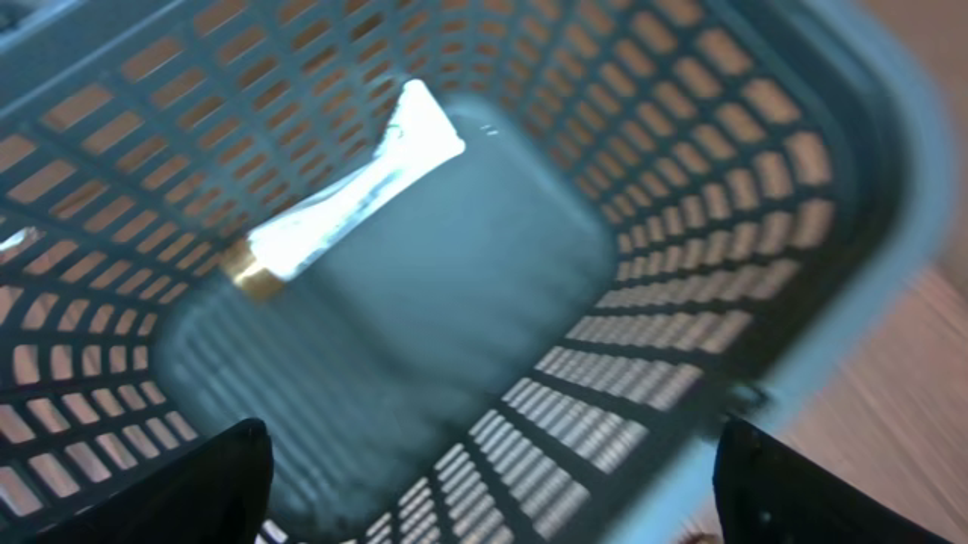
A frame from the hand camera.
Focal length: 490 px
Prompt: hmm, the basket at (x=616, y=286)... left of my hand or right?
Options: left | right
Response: right

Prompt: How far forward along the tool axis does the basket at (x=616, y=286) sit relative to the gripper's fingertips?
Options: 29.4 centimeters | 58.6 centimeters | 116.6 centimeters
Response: 29.4 centimeters

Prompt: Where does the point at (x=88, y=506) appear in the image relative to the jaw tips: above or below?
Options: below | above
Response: below

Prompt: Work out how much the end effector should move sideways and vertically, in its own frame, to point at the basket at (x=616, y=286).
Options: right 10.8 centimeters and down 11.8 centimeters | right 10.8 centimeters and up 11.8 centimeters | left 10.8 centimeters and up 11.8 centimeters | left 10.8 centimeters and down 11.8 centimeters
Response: right 10.8 centimeters and down 11.8 centimeters

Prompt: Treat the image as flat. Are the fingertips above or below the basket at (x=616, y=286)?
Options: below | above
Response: below

